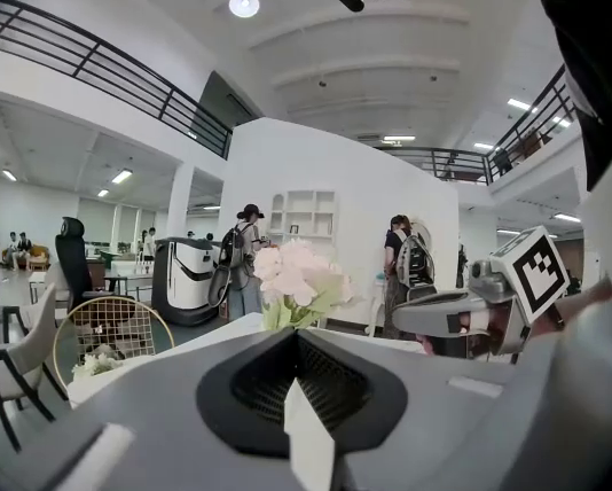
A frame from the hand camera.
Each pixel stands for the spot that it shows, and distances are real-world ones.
Kindly provide the distance between pixel (361, 270) and pixel (228, 225).
=> roughly 2.52 m
Check if pixel (228, 225) is closer to camera than pixel (172, 221). Answer yes or no.
=> no
Measure the straight-line distance from pixel (288, 94) to pixel (159, 115).
=> roughly 4.95 m
Which has the larger distance to the camera, pixel (361, 270) or pixel (288, 94)?
=> pixel (288, 94)
Range to pixel (374, 316)?
=> roughly 1.99 m
